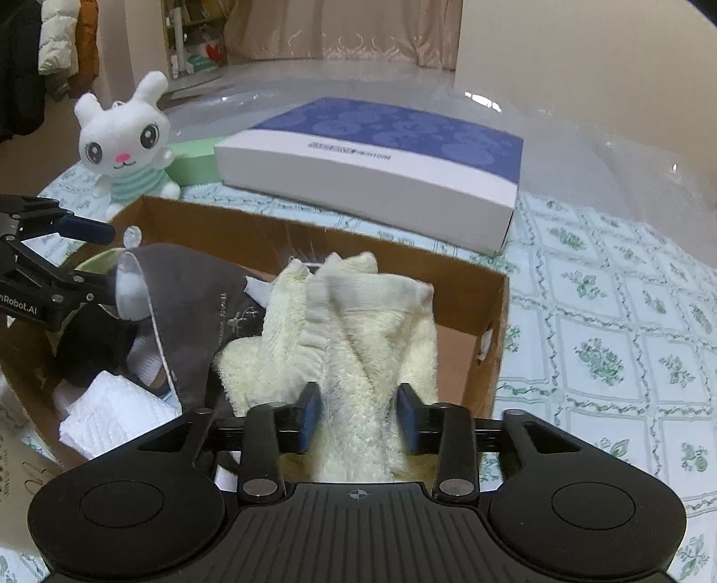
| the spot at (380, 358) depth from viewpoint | 14.1 cm |
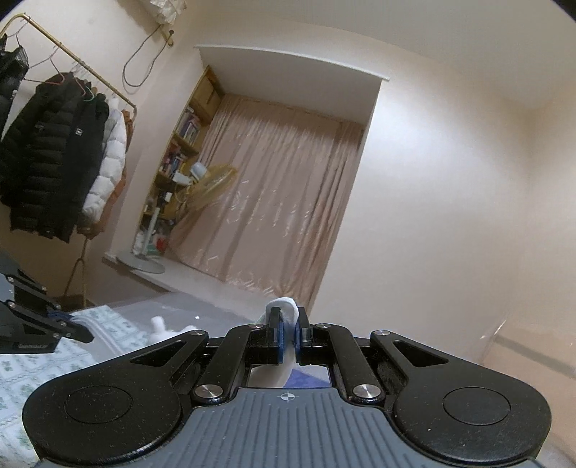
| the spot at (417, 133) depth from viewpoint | 147.4 cm |
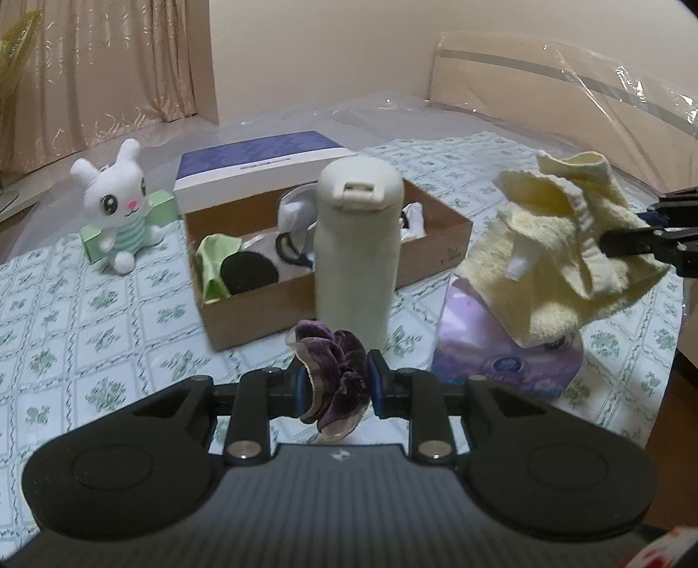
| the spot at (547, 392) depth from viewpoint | 23.8 cm |
